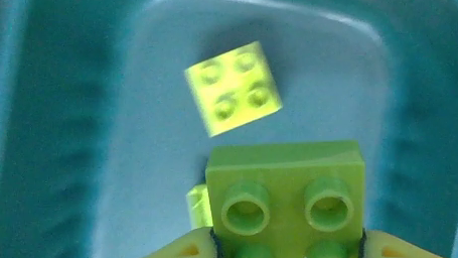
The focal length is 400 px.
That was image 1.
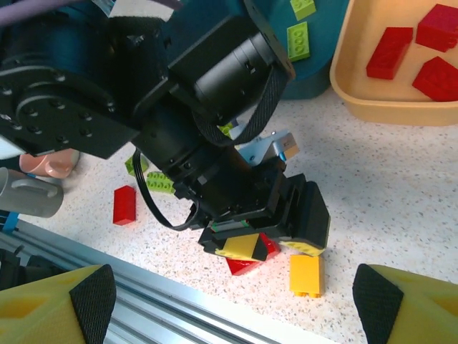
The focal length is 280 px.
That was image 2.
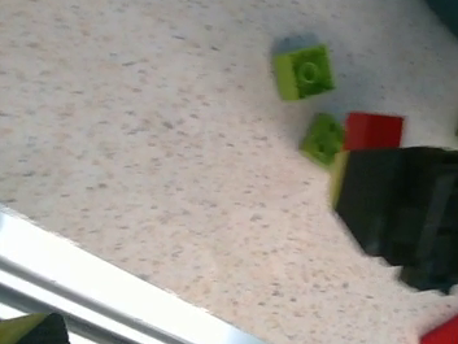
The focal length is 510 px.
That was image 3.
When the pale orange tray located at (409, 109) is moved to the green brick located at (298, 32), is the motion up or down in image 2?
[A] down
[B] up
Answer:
[B] up
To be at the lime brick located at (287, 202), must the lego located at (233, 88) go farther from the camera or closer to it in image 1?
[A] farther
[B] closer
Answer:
[B] closer
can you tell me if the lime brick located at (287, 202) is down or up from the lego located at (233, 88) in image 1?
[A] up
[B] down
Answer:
[B] down
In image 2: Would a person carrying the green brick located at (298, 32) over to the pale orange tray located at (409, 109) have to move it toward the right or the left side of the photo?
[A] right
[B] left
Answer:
[A] right
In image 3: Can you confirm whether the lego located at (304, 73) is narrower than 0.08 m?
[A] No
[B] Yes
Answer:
[B] Yes
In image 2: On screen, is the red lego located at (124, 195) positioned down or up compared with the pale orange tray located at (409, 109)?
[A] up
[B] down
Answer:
[B] down
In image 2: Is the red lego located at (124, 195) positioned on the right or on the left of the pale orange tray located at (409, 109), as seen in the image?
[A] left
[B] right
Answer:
[A] left
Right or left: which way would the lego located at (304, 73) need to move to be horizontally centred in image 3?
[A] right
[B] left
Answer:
[B] left
